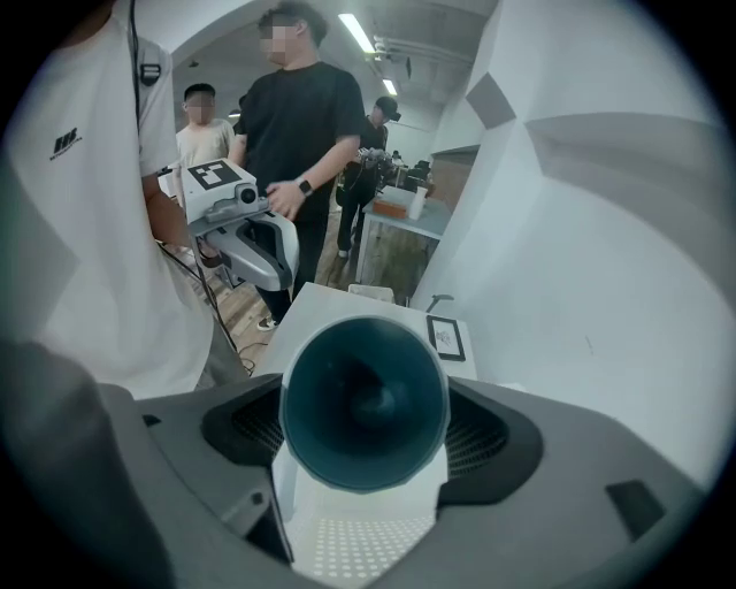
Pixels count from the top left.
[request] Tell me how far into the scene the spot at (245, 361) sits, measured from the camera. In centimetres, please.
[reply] approximately 101 cm
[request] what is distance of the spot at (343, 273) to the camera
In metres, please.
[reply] approximately 1.89 m
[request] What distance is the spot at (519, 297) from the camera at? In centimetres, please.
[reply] approximately 52 cm
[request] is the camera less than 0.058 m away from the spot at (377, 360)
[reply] no
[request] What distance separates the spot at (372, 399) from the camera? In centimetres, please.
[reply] approximately 11 cm
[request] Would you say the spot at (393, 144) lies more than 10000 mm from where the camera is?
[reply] no
